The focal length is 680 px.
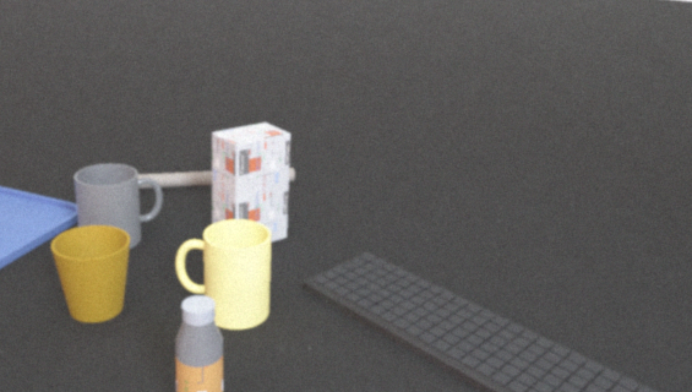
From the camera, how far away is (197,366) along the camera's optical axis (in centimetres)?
61.8

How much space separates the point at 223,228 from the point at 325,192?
15.57 inches

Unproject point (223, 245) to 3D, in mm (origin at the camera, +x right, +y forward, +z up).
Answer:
(-153, 846, -62)

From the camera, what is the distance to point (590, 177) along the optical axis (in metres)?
1.38

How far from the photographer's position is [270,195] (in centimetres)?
99.0

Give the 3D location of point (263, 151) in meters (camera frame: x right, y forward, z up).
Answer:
(-0.116, 0.954, 0.063)

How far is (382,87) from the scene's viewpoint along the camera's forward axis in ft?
6.37

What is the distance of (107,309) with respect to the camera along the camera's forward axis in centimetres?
79.9

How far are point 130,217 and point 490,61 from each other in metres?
1.68

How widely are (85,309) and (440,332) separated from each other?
41.8cm

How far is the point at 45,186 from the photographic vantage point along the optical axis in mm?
1152

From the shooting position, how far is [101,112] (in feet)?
5.14

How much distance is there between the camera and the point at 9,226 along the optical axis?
1.00 meters

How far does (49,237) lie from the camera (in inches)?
38.61

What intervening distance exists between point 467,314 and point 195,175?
0.56 meters

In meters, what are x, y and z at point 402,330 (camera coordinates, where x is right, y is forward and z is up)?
(0.065, 0.813, -0.157)
